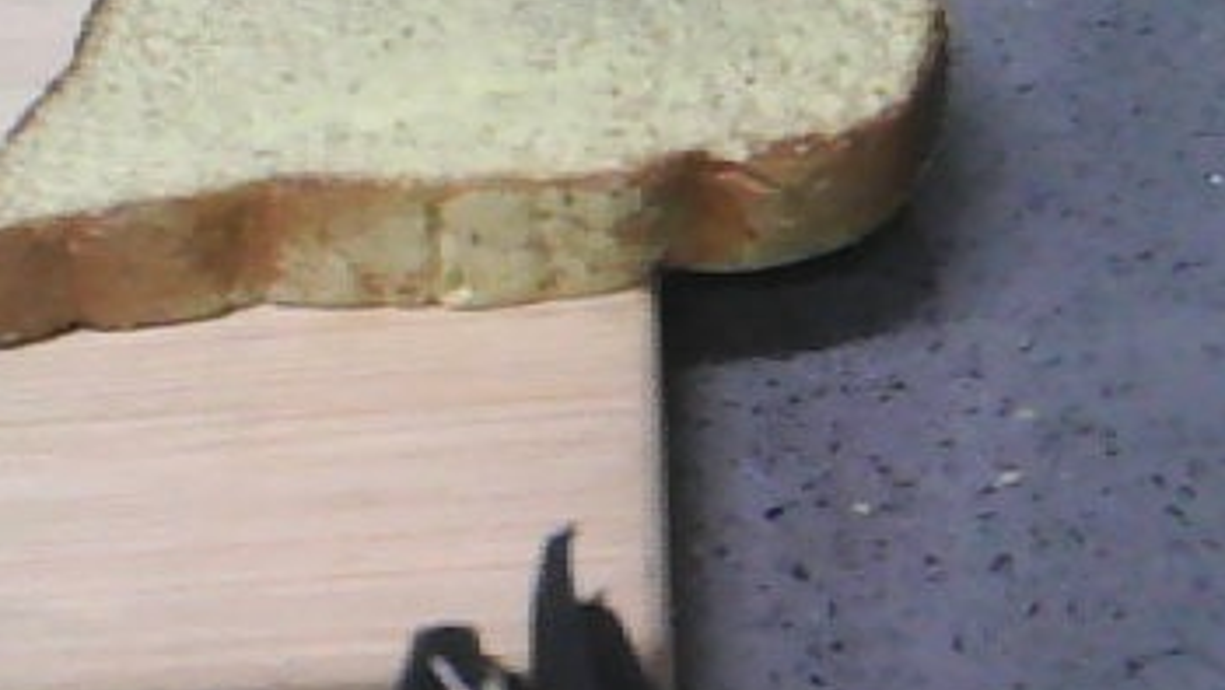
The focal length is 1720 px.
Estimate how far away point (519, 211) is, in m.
0.231
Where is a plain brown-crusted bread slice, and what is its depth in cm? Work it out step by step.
Position in the image: (470, 110)
Edge pixels: (8, 139), (939, 64)
Apparent size = √((939 - 8)² + (139 - 64)²) = 934 px
Real size ≈ 13.9 cm
Distance from the camera = focal length × real size / apparent size = 1720 × 13.9 / 934 = 25.6 cm
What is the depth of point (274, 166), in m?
0.243
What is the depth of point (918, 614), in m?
0.201
